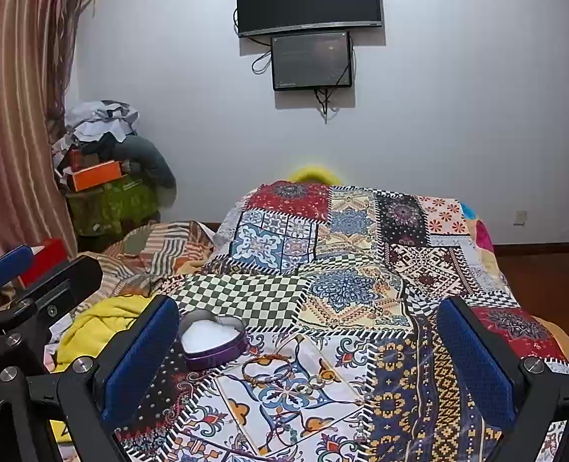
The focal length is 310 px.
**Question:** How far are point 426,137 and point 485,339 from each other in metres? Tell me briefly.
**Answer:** Estimated: 1.57 meters.

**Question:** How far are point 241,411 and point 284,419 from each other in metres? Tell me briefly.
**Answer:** Estimated: 0.05 meters.

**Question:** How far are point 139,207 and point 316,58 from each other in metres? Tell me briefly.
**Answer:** Estimated: 1.28 meters.

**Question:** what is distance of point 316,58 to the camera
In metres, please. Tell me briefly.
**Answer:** 1.31 meters or so.

